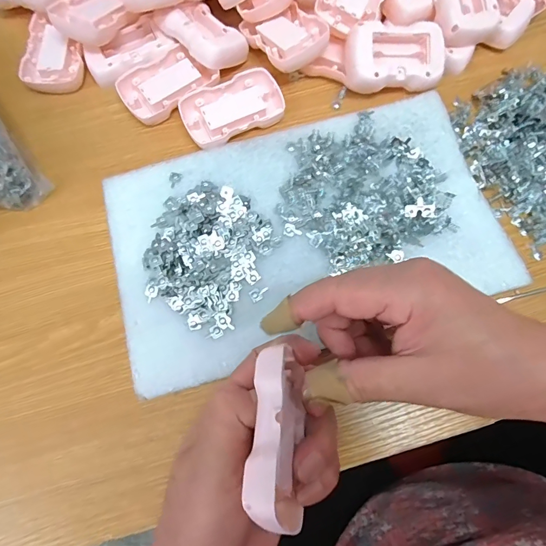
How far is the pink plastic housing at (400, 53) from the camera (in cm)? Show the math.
Edges: (343, 57), (445, 57)
True size ≈ 9.0 cm
Size in the image = 445 - 343 = 102 px
Focal length ≈ 370 px
Depth = focal length * true size / size in the image = 370 * 9.0 / 102 = 32.6 cm
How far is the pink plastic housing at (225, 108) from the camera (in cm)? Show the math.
Edges: (184, 126), (280, 89)
True size ≈ 9.1 cm
Size in the image = sqrt((280 - 184)^2 + (126 - 89)^2) = 103 px
Depth = focal length * true size / size in the image = 370 * 9.1 / 103 = 32.7 cm
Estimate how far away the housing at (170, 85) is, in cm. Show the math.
Edges: (128, 109), (195, 60)
True size ≈ 7.6 cm
Size in the image = sqrt((195 - 128)^2 + (109 - 60)^2) = 83 px
Depth = focal length * true size / size in the image = 370 * 7.6 / 83 = 33.9 cm
